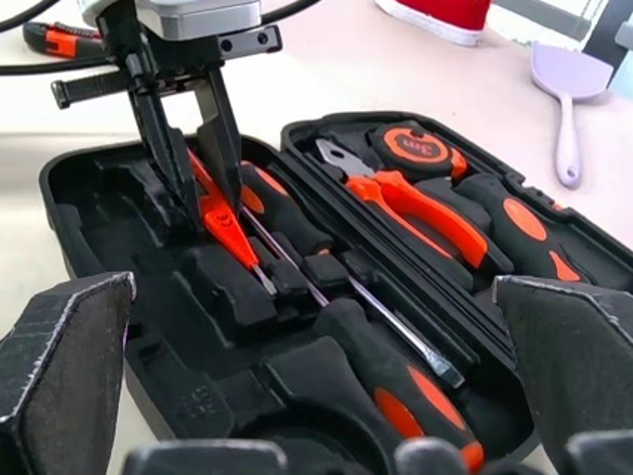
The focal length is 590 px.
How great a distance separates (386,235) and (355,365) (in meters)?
0.09

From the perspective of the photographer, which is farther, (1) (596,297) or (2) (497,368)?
(2) (497,368)

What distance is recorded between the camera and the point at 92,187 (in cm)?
30.0

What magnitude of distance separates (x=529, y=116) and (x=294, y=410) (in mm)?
456

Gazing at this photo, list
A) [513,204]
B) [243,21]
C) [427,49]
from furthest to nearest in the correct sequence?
1. [427,49]
2. [513,204]
3. [243,21]

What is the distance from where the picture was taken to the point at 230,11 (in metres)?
0.22

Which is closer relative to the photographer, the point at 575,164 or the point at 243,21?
the point at 243,21

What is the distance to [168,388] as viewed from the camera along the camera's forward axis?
203 millimetres

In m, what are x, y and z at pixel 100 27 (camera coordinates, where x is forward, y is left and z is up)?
(0.255, 0.095, 0.092)

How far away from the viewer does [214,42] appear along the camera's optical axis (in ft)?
0.82

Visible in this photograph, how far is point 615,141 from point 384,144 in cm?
29.9

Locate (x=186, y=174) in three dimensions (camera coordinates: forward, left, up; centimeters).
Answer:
(27.7, 6.2, 3.0)

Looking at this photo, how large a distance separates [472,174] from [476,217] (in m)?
0.07

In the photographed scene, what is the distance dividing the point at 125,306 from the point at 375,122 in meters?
0.35

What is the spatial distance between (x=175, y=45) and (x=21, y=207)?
0.402 feet

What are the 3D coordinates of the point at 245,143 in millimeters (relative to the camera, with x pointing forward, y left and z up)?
(348, 43, 56)

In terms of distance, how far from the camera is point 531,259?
0.31m

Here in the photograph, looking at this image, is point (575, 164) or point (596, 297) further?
point (575, 164)

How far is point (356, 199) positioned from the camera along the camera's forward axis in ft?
1.04

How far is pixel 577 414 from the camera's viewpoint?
77mm

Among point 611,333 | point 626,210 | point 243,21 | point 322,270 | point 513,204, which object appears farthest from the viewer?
point 626,210

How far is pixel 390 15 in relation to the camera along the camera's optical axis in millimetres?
793

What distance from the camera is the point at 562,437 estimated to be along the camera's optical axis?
8.0 cm
